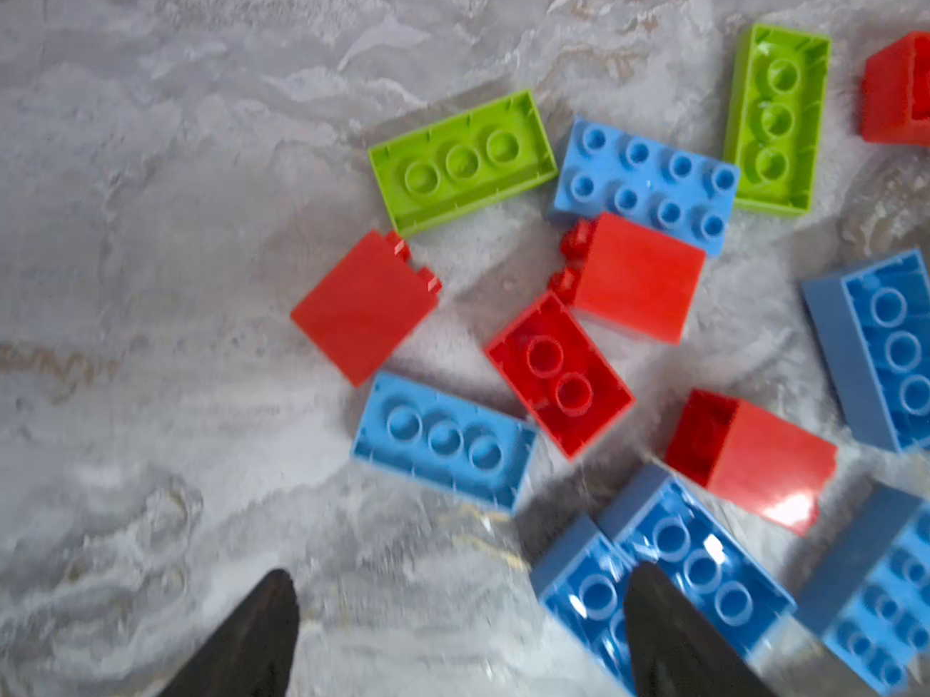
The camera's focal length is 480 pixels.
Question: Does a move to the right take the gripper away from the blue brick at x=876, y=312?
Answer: Nope

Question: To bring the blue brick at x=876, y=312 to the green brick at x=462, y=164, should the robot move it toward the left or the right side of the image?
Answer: left

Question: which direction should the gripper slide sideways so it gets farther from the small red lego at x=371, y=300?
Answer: right

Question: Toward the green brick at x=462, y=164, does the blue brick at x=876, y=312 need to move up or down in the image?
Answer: up

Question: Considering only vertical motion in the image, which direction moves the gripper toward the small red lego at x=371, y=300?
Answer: up

